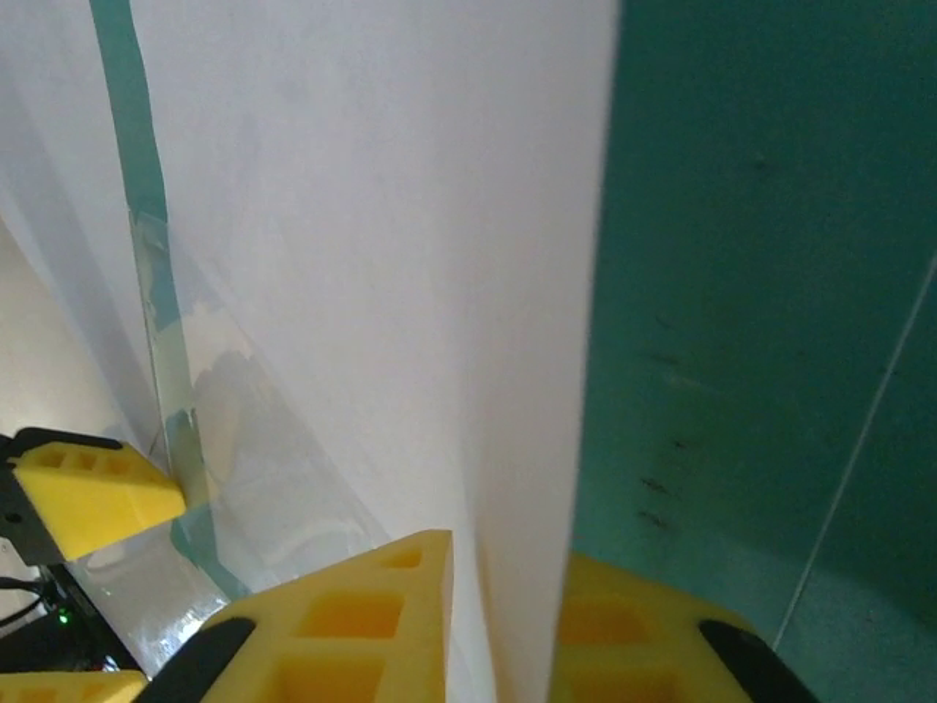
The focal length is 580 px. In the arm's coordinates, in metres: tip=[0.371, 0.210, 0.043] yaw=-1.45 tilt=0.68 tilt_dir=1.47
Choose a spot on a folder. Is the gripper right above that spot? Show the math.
Folder: at (381, 249)
Going straight down, the gripper lands at: (558, 487)
Offset right in the image ~ -0.047 m
Offset up in the image ~ 0.042 m
Image right, in the arm's axes = (cos(yaw), sin(yaw)) = (cos(-1.45), sin(-1.45)) = (0.121, -0.993)
Image up, in the arm's axes = (-sin(yaw), cos(yaw)) = (0.993, 0.121)
Move = offset right * image right + offset up * image up = -0.047 * (0.121, -0.993) + 0.042 * (0.993, 0.121) = (0.036, 0.052) m
Goal = tip + move = (0.371, 0.210) + (0.036, 0.052) = (0.407, 0.262) m
Distance to move = sqrt(0.036**2 + 0.052**2) = 0.063 m
Lined up (within 0.02 m)? 0.063 >= 0.02, so no
